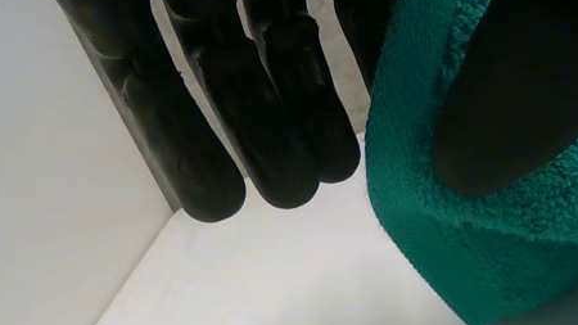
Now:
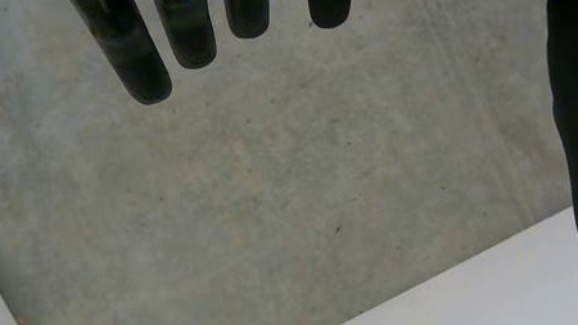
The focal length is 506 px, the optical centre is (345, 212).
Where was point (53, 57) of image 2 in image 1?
out of view
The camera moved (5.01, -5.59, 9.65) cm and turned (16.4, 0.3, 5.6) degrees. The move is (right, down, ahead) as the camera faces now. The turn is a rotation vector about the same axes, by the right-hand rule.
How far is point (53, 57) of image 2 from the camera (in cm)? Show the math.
Same point in image 1: out of view, so can't triangulate
Estimated depth ≈ 53.1 cm
